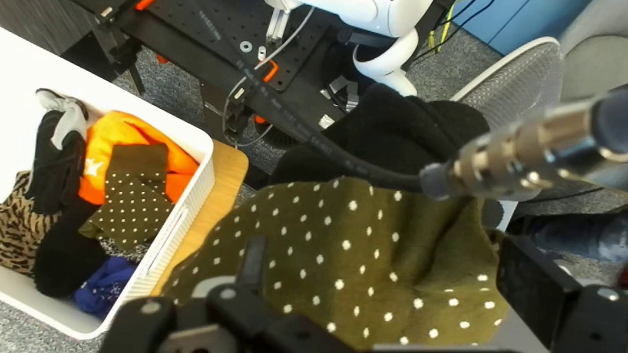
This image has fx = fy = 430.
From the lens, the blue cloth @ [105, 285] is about 58.8 cm away.
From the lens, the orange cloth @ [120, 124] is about 65.4 cm away.
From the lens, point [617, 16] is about 130.0 cm away.
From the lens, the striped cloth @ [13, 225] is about 61.8 cm away.
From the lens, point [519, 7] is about 167.4 cm away.
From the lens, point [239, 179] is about 73.3 cm away.
